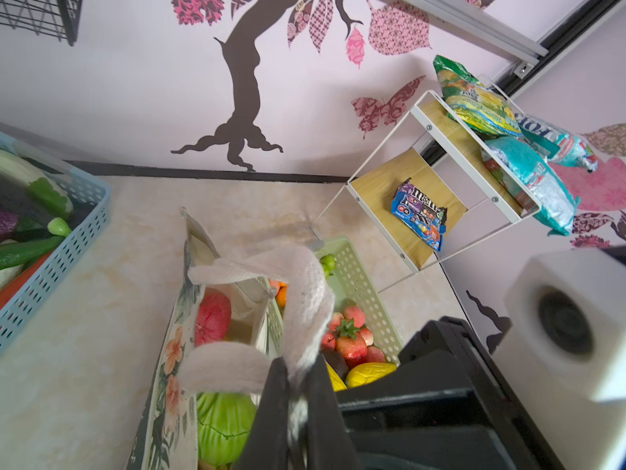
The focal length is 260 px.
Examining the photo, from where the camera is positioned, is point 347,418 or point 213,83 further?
point 213,83

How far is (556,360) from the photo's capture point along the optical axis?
0.309 feet

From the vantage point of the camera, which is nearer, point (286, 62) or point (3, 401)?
point (3, 401)

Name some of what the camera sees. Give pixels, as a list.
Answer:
- green cabbage [225,423]
- red bumpy fruit [212,317]

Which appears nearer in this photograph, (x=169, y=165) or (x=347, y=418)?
(x=347, y=418)

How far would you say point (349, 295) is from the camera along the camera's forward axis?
580mm

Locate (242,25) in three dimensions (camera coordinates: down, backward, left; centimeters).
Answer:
(-30.2, -38.5, 11.0)

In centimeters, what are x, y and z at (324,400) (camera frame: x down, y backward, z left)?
(4.1, -7.3, -0.3)

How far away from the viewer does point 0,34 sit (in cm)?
29.2

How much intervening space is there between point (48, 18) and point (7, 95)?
14.1 cm

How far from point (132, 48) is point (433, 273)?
2.653 ft

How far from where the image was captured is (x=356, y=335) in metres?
0.503

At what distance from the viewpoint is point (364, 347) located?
498 mm

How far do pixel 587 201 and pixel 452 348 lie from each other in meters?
0.671

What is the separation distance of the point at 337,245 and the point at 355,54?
0.349 m

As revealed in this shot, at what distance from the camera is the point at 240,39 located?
40.1 cm

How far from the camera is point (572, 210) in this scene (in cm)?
36.9

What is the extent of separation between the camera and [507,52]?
603 mm
